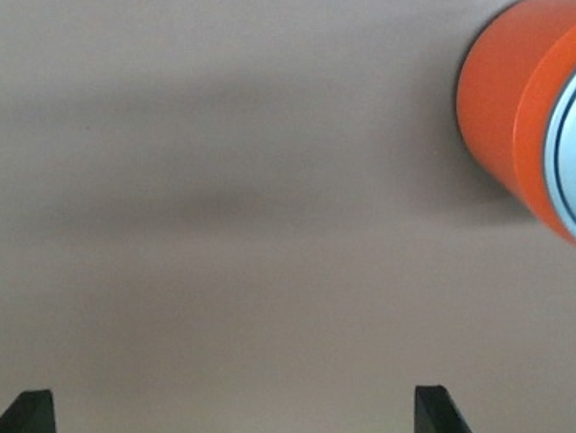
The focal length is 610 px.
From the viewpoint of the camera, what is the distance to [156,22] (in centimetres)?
54.0

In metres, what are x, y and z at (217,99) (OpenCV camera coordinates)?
(-0.065, -0.109, 0.563)

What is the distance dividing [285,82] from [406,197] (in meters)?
0.16

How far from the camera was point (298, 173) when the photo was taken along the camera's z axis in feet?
1.92

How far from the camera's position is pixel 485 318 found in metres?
0.63

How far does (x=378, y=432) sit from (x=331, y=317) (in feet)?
0.50

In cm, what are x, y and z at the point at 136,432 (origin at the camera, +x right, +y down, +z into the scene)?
(-17.2, 24.3, 70.2)

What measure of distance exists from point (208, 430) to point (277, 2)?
46.7cm

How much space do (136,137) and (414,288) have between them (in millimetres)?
314

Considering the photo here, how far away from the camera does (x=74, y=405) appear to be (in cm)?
69.2

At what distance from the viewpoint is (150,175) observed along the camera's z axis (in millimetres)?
592

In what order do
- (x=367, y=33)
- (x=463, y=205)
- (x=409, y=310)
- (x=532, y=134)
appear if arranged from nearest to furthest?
1. (x=532, y=134)
2. (x=367, y=33)
3. (x=463, y=205)
4. (x=409, y=310)

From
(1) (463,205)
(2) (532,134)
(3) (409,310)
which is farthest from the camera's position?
(3) (409,310)

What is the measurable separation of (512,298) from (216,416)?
1.121ft

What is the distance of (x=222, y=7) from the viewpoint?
53.3 cm

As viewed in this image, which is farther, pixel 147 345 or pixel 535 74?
pixel 147 345

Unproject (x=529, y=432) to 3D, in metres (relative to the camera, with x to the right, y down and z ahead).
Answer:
(0.261, 0.232, 0.678)

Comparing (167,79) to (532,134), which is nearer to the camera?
(532,134)

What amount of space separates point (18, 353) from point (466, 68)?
1.805 ft

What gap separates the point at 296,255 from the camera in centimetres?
61.6

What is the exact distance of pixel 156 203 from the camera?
60.3 cm

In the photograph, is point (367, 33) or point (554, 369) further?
point (554, 369)

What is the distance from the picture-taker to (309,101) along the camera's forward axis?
0.56 m
